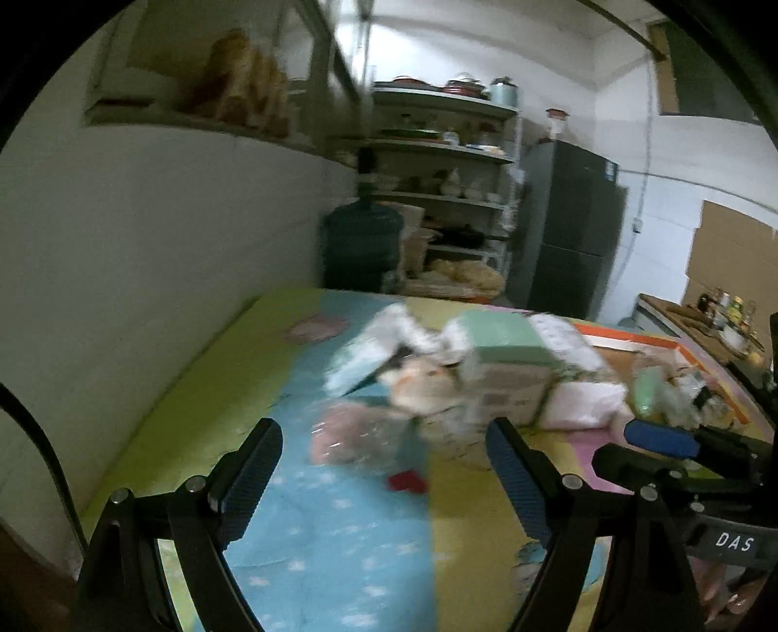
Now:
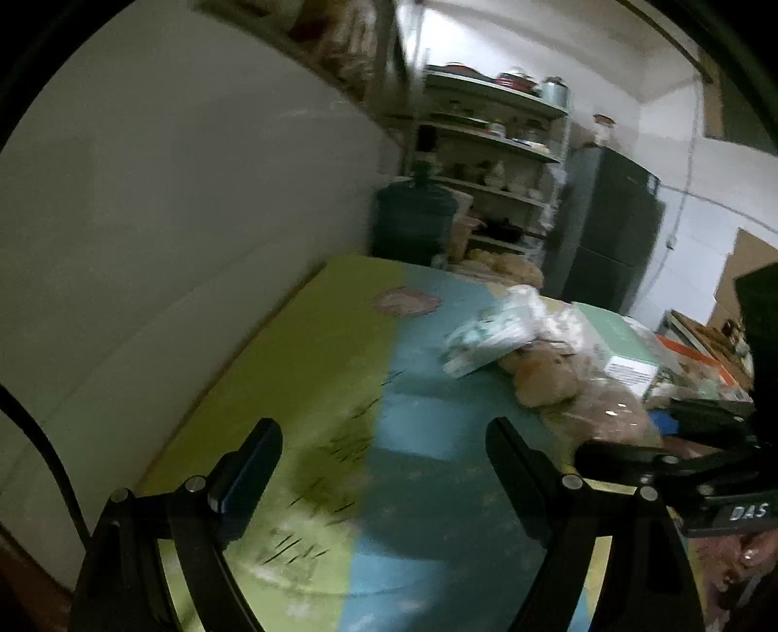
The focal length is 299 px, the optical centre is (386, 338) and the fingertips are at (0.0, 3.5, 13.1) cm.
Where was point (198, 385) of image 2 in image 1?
[132, 421]
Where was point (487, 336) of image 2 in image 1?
[351, 357]
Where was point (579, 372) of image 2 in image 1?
[464, 380]
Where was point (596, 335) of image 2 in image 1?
[473, 342]
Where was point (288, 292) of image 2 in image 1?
[218, 331]
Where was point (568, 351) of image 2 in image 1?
[448, 361]
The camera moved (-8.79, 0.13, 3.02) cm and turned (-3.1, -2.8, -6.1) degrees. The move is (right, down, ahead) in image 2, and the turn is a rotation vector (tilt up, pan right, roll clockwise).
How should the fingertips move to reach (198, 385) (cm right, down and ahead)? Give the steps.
Match in image 1: (132, 421)
Lens distortion: too large to triangulate
Depth by eye ≈ 17.4 cm
Right of the camera ≈ -12.9 cm
Down from the camera ≈ 3.2 cm
From the fingertips = (right, down, depth) - fingertips = (-12.9, 3.2, 17.4) - (0.0, 3.5, 13.1) = (-12.9, -0.3, 4.3) cm
Is that point where the fingertips would close? no
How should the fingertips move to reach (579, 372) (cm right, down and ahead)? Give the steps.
Match in image 1: (464, 380)
Lens distortion: too large to triangulate
Depth by eye ≈ 20.6 cm
Right of the camera ≈ 15.8 cm
Down from the camera ≈ 2.7 cm
From the fingertips = (right, down, depth) - fingertips = (15.8, 2.7, 20.6) - (0.0, 3.5, 13.1) = (15.8, -0.8, 7.5) cm
Is that point where the fingertips would close? no
